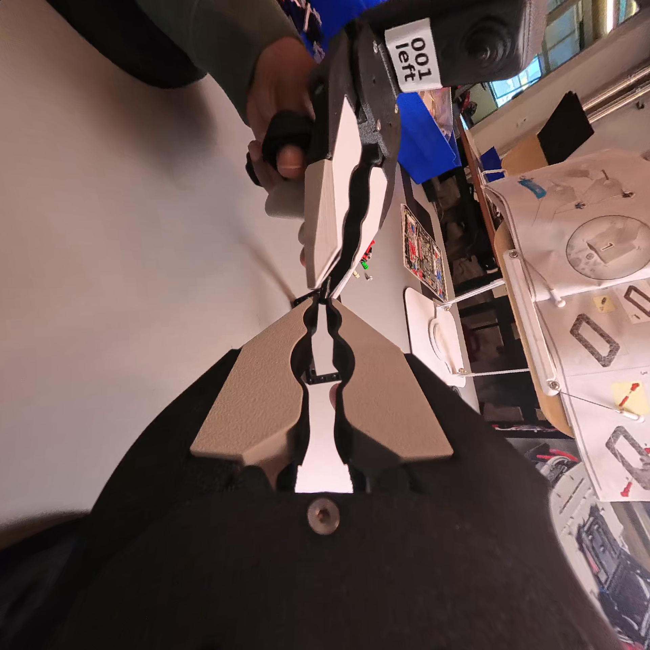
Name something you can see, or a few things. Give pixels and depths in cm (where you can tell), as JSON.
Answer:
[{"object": "small black pin", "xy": [324, 292]}, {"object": "printed sheet", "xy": [422, 253], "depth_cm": 59.3}]

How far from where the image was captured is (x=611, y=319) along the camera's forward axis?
35.0 cm

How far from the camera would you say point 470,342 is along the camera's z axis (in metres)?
2.089

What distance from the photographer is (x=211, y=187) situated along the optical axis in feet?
0.811

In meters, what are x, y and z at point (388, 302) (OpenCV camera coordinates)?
(0.100, -0.035, 0.431)

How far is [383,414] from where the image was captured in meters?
0.073

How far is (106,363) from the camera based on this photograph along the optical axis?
0.163 m

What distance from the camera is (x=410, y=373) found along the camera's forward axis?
0.284ft

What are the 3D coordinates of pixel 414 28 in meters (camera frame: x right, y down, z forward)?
(0.051, -0.168, 0.154)

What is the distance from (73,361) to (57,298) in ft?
0.121

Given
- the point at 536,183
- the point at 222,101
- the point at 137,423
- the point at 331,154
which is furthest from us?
the point at 536,183

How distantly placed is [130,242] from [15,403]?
0.111 meters

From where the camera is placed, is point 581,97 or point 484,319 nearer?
point 484,319

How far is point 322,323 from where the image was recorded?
12.8 cm

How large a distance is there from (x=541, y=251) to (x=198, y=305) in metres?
0.450

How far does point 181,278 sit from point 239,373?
154 mm

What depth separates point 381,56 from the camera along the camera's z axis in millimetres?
171

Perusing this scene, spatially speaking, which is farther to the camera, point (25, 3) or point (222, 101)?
point (222, 101)
